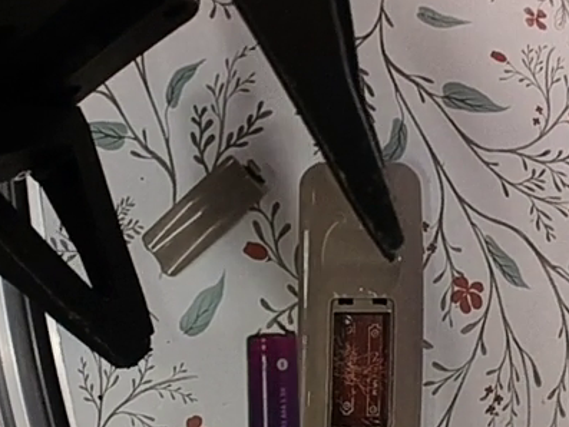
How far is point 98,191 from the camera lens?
130 mm

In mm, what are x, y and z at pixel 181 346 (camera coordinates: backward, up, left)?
(-202, -57, 44)

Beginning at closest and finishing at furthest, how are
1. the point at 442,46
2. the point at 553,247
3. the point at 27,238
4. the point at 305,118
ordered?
the point at 305,118
the point at 27,238
the point at 553,247
the point at 442,46

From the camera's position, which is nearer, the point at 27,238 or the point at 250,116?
the point at 27,238

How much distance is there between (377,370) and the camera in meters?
0.173

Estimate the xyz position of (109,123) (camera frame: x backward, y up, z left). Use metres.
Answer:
(-0.228, 0.045, 0.086)

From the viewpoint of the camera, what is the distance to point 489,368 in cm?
18.7

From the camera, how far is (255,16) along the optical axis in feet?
0.226

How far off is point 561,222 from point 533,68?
0.252ft

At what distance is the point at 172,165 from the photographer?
0.721 ft

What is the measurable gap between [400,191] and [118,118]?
13.8cm

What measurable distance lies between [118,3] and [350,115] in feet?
0.236

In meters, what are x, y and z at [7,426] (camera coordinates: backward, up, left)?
(-0.202, -0.106, 0.138)

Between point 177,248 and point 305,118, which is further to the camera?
point 177,248

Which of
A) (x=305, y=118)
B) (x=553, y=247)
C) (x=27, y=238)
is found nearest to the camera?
(x=305, y=118)

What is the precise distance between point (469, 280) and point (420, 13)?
5.14 inches

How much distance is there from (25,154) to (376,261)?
12.6 centimetres

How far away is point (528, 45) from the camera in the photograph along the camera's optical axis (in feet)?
0.706

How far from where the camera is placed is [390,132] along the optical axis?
21.2 centimetres

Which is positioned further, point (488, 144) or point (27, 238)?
point (488, 144)

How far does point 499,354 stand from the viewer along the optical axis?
188 mm

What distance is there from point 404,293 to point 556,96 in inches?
4.97

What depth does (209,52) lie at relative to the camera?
0.755 feet
